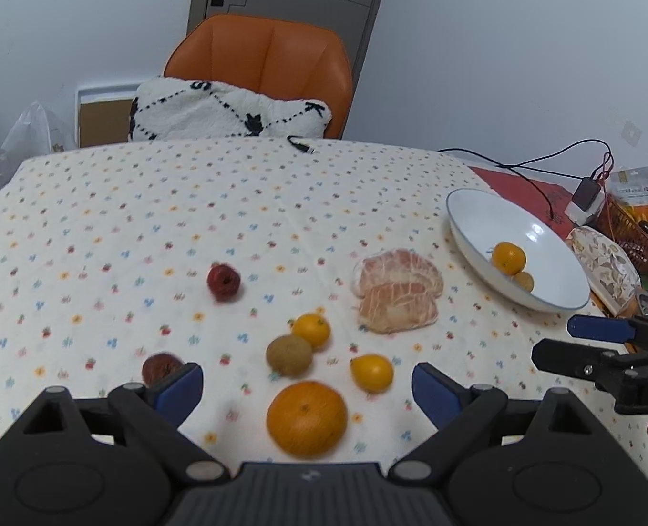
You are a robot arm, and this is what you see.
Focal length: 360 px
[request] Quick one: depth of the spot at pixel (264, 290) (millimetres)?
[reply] 268 millimetres.
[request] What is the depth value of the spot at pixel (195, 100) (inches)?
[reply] 27.9 inches.
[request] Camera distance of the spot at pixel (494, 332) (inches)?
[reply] 11.6 inches.
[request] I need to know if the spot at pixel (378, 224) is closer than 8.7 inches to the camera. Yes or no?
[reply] No.
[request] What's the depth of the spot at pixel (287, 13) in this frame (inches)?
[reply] 53.0 inches.
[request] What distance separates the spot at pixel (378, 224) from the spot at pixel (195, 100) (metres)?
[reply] 0.585 metres.
